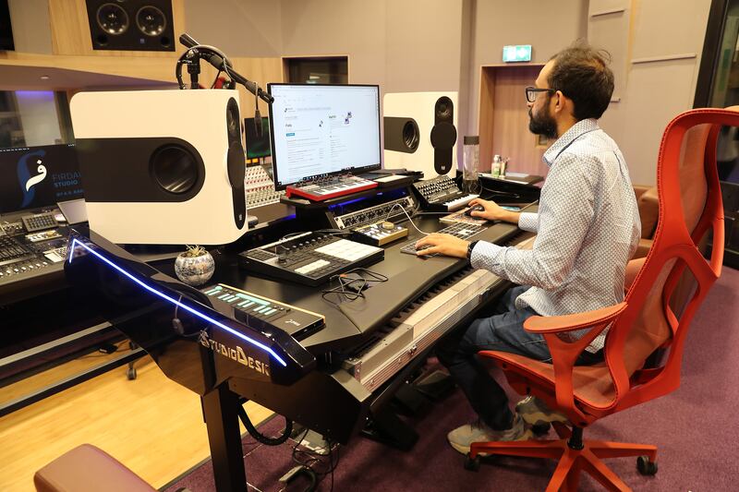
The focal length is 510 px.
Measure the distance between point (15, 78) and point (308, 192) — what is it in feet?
5.71

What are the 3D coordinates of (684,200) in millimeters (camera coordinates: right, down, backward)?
(763, -110, -1231)

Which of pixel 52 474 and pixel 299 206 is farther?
pixel 299 206

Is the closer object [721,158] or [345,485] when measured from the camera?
[345,485]

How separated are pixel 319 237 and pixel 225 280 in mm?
365

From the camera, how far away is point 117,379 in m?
2.52

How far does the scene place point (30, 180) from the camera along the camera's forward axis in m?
2.00

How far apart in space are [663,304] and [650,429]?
1.02 metres

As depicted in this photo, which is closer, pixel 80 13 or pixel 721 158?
pixel 80 13

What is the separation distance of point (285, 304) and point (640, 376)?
1120 mm

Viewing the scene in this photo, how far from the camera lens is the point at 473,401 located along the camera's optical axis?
1832 mm

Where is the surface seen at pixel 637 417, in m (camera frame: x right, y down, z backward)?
(1.15, 0.74, -2.19)

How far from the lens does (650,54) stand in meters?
4.14

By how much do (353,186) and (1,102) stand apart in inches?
123

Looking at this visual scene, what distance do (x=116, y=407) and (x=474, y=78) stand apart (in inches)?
180

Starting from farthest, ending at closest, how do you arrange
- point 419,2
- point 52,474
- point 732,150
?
point 419,2 → point 732,150 → point 52,474

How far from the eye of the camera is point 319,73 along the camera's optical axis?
646 centimetres

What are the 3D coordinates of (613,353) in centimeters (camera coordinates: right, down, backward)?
(63, 28, -132)

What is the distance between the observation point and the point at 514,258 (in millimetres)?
1520

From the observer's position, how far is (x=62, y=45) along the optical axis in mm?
2461

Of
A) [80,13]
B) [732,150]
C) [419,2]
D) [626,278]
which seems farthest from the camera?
[419,2]

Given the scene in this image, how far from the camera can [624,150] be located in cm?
448

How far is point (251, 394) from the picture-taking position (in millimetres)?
1310
